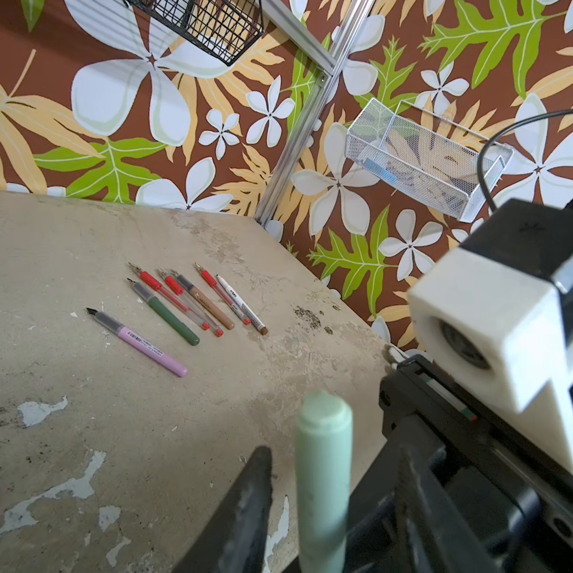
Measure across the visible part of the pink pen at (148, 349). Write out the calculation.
True size ≈ 12.3 cm
Opposite edges: (87, 308), (186, 374)
Size in pixels = √((186 − 87)² + (374 − 308)²) = 119 px
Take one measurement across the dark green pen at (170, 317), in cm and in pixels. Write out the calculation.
True size ≈ 12.0 cm
Opposite edges: (131, 279), (197, 344)
Size in pixels = √((197 − 131)² + (344 − 279)²) = 93 px
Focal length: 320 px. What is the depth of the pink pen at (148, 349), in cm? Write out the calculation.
Depth = focal length × true size / size in pixels = 320 × 12.3 / 119 = 33.1 cm
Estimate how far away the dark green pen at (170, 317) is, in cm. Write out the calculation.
Depth = focal length × true size / size in pixels = 320 × 12.0 / 93 = 41.3 cm
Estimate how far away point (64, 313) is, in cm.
32.9
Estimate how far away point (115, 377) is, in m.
0.305
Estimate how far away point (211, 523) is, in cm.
6.6
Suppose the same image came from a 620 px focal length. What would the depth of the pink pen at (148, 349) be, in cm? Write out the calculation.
Depth = focal length × true size / size in pixels = 620 × 12.3 / 119 = 64.1 cm
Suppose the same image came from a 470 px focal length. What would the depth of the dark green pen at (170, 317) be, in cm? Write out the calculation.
Depth = focal length × true size / size in pixels = 470 × 12.0 / 93 = 60.6 cm
